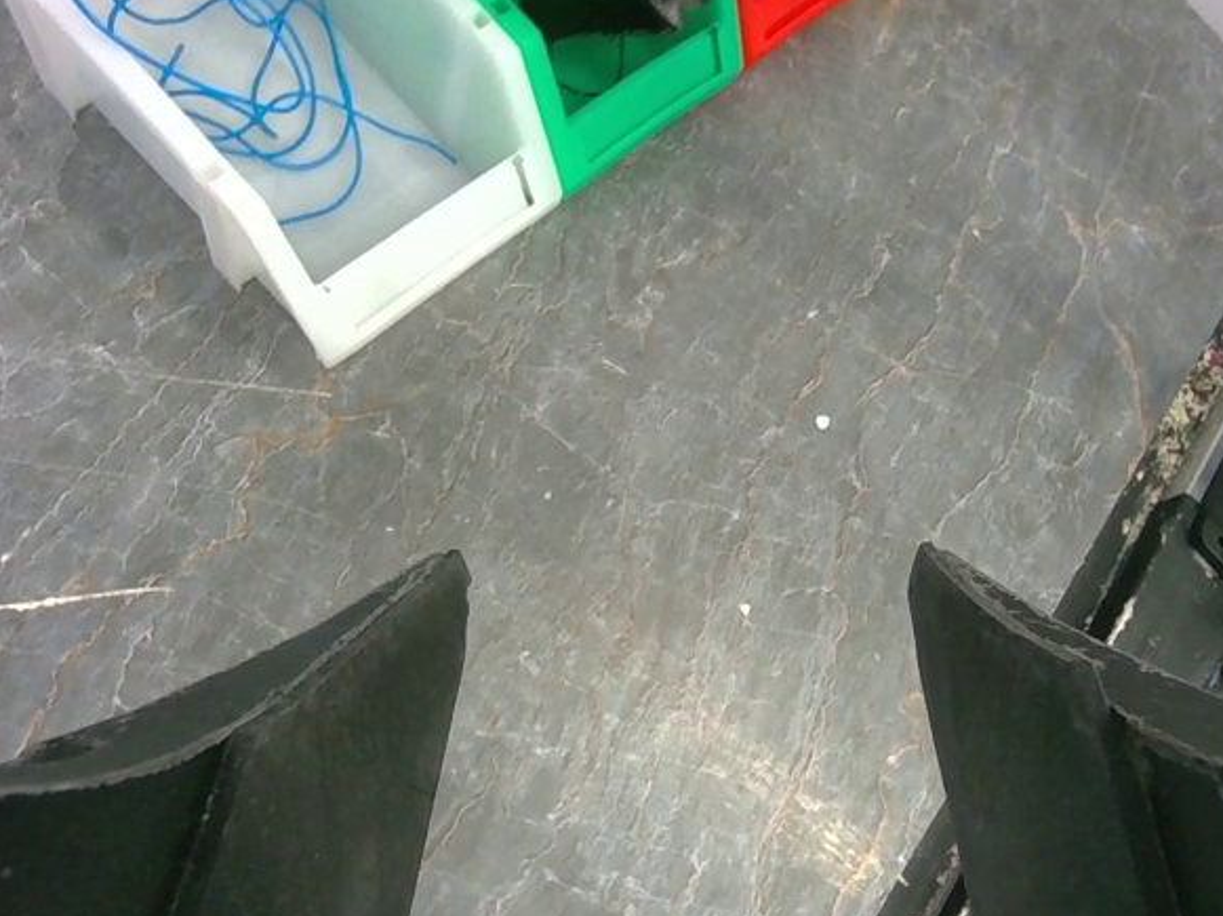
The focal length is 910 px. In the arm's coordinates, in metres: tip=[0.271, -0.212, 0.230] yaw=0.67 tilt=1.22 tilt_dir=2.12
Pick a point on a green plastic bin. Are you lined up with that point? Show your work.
Green plastic bin: at (615, 116)
Spot straight below the gripper: (511, 681)
Error right in the image ~ 0.022 m
Error up in the image ~ 0.229 m
Image right, in the arm's axes = (cos(yaw), sin(yaw)) = (cos(0.67), sin(0.67)) = (0.784, 0.621)
Image up, in the arm's axes = (-sin(yaw), cos(yaw)) = (-0.621, 0.784)
Move = error right * image right + error up * image up = 0.022 * (0.784, 0.621) + 0.229 * (-0.621, 0.784) = (-0.125, 0.193) m
New position = tip + move = (0.271, -0.212) + (-0.125, 0.193) = (0.146, -0.019) m
Distance to move = sqrt((-0.125)**2 + 0.193**2) = 0.230 m
Lined up (within 0.02 m)? 0.230 >= 0.02, so no
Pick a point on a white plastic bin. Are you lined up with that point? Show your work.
White plastic bin: at (415, 81)
Spot straight below the gripper: (511, 681)
Error right in the image ~ -0.059 m
Error up in the image ~ 0.232 m
Image right, in the arm's axes = (cos(yaw), sin(yaw)) = (cos(0.67), sin(0.67)) = (0.784, 0.621)
Image up, in the arm's axes = (-sin(yaw), cos(yaw)) = (-0.621, 0.784)
Move = error right * image right + error up * image up = -0.059 * (0.784, 0.621) + 0.232 * (-0.621, 0.784) = (-0.190, 0.145) m
New position = tip + move = (0.271, -0.212) + (-0.190, 0.145) = (0.081, -0.067) m
Distance to move = sqrt((-0.190)**2 + 0.145**2) = 0.239 m
Lined up (within 0.02 m)? 0.239 >= 0.02, so no
